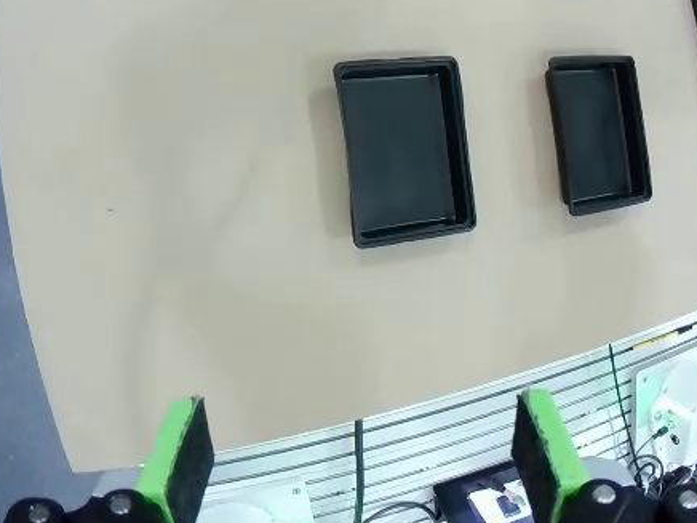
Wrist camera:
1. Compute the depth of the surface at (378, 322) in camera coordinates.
approx. 629 mm
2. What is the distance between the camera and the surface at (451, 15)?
approx. 604 mm
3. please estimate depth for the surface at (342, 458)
approx. 788 mm
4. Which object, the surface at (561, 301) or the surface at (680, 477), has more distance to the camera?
the surface at (680, 477)
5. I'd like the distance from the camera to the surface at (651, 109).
approx. 692 mm
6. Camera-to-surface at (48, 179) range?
approx. 523 mm
